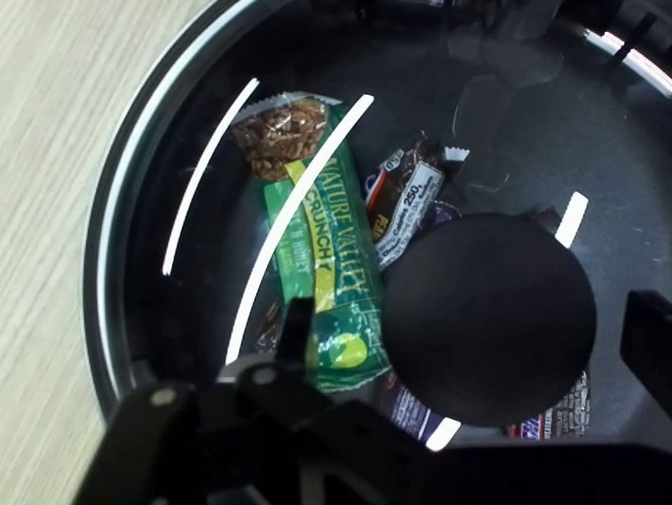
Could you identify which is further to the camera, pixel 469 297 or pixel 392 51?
pixel 392 51

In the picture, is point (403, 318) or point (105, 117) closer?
point (403, 318)

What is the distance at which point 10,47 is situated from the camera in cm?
28.0

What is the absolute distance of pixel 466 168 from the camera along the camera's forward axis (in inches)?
10.39

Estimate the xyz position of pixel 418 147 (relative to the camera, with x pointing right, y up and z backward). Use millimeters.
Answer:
(38, 48, -258)

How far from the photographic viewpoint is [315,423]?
0.09 meters

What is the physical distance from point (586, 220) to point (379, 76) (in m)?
0.12

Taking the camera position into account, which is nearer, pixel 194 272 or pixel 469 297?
pixel 469 297

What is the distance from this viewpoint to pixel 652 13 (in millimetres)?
219

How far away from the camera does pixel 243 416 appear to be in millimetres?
112

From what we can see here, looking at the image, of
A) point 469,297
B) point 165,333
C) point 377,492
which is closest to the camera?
point 377,492

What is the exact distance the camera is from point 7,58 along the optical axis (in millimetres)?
280

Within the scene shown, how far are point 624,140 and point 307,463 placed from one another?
0.23 m

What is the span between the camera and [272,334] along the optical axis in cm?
26.7

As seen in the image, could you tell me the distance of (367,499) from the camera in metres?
0.08

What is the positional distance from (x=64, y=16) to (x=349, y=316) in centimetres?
19.8

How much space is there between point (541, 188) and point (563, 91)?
45 mm

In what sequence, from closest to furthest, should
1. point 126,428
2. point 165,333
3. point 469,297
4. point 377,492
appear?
1. point 377,492
2. point 126,428
3. point 469,297
4. point 165,333

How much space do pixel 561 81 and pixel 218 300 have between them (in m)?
0.19

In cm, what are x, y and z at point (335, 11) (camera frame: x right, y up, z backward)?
(0.0, 10.3, -24.7)

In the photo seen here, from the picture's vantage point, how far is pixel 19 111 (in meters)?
0.28

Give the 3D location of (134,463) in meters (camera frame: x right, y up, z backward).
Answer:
(-0.032, -0.033, -0.092)
